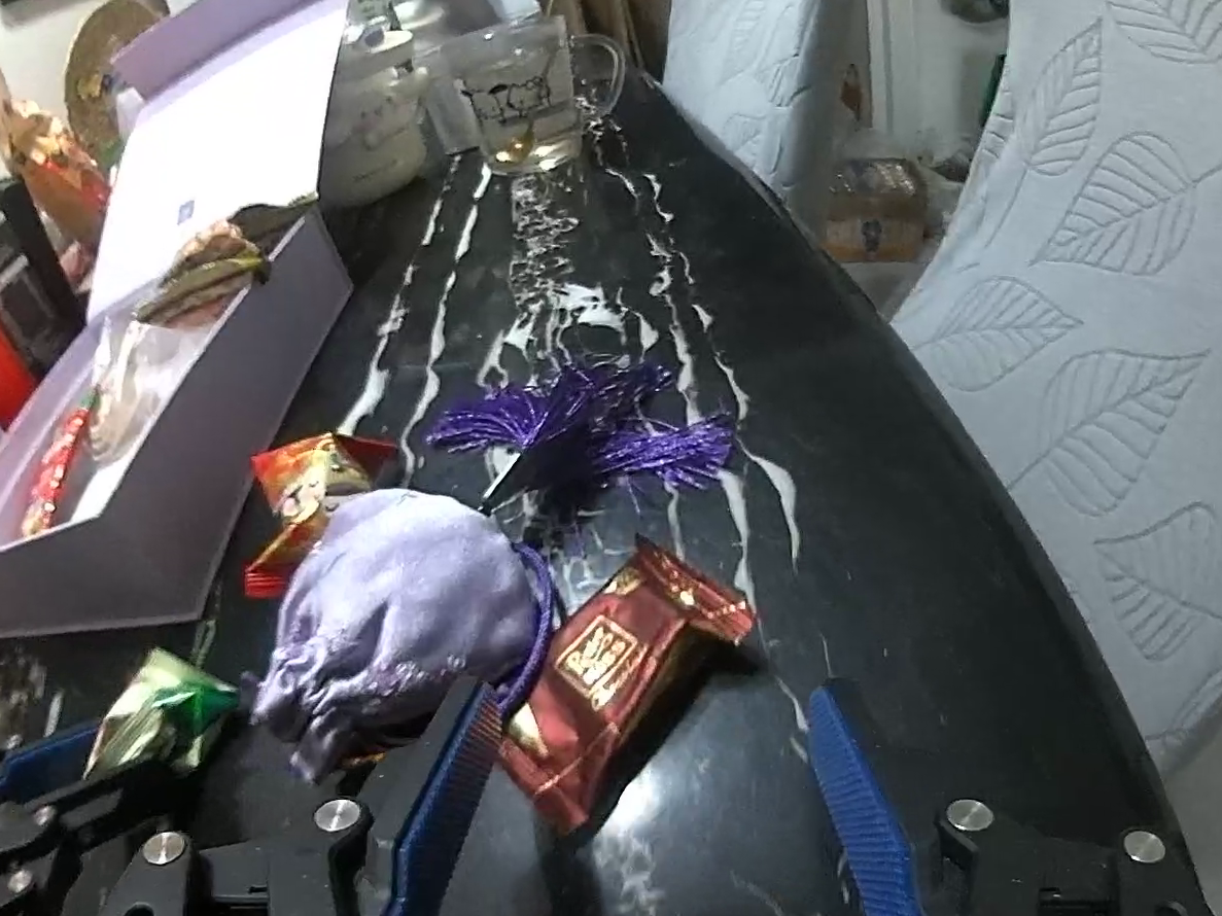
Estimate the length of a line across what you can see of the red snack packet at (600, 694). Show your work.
True span ≈ 6.5 cm
Edges: (521, 788), (702, 575)
Span in the image = √((702 − 521)² + (788 − 575)²) = 280 px
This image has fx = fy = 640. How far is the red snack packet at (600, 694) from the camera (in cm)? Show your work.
Distance from the camera = focal length × true span ÷ span in the image = 640 × 6.5 ÷ 280 = 14.9 cm
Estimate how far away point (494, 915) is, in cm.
11.7
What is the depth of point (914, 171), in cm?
142.9
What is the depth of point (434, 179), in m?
0.435
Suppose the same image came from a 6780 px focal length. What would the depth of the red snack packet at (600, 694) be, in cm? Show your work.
Distance from the camera = focal length × true span ÷ span in the image = 6780 × 6.5 ÷ 280 = 157.4 cm
